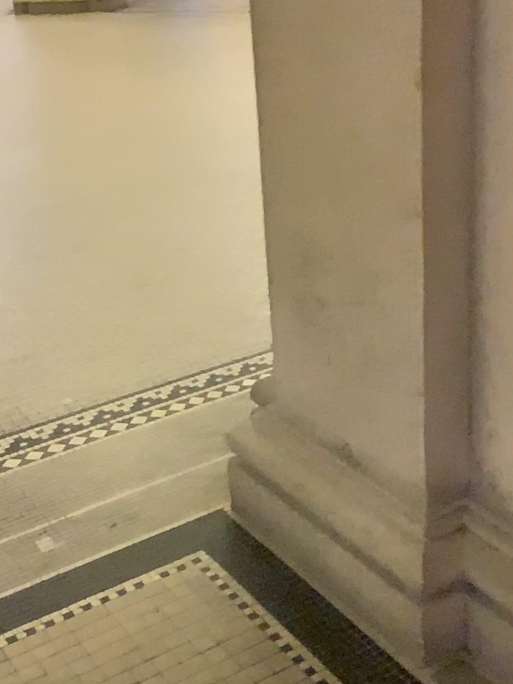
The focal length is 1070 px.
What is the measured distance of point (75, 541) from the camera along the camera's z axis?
2.51m

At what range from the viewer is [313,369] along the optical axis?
2273mm

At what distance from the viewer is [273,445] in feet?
7.90

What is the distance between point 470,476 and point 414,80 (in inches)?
30.2

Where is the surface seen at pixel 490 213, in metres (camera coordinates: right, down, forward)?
(0.40, -0.22, 1.82)

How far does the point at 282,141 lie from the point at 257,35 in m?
0.21

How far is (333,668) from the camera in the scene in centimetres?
204

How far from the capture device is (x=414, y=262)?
187 centimetres

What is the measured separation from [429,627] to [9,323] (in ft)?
7.31

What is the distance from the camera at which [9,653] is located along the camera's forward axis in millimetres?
2152

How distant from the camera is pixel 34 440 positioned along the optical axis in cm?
299

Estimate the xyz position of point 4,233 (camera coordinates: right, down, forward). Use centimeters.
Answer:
(-112, -49, 479)

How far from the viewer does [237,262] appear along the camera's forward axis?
13.8 ft

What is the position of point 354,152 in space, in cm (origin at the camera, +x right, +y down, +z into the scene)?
(18, -34, 193)

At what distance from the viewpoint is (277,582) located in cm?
233
